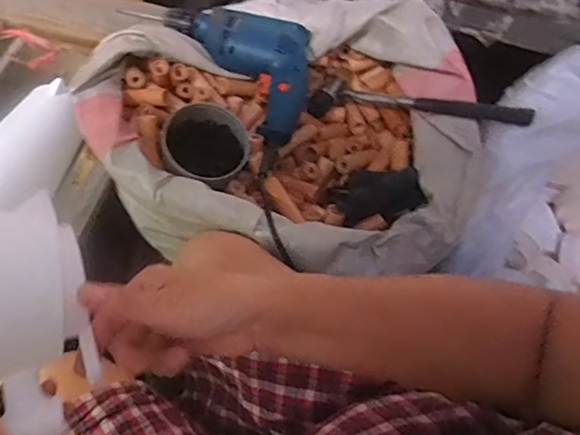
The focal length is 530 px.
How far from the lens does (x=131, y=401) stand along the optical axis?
46.3 cm

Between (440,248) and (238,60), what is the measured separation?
345mm

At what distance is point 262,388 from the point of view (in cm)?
51.4

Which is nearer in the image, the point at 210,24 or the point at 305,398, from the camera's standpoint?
the point at 305,398

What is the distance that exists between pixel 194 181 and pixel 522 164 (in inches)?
14.79

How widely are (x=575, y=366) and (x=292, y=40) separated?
498 mm

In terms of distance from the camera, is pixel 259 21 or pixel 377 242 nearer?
pixel 377 242

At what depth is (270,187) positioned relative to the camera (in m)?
0.62

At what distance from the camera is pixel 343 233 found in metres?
0.59

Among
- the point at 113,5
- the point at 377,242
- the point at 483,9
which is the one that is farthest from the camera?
the point at 113,5

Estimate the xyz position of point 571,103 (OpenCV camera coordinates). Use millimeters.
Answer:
(313, -130, 655)

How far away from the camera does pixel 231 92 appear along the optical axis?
0.72 metres

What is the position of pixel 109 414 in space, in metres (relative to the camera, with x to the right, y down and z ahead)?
(-0.156, 0.169, 0.444)

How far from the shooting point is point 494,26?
0.76 meters

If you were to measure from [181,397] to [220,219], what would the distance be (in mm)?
205

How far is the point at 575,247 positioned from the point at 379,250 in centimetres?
32.8

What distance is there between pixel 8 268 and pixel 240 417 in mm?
310

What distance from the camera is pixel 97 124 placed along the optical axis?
23.23 inches

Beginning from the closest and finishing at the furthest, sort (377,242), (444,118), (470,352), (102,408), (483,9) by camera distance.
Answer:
1. (470,352)
2. (102,408)
3. (377,242)
4. (444,118)
5. (483,9)

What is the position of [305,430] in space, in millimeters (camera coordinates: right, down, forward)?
(12, 194, 499)

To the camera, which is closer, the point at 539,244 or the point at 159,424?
the point at 159,424

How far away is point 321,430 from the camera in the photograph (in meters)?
0.44

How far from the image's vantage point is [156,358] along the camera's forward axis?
32.8 centimetres
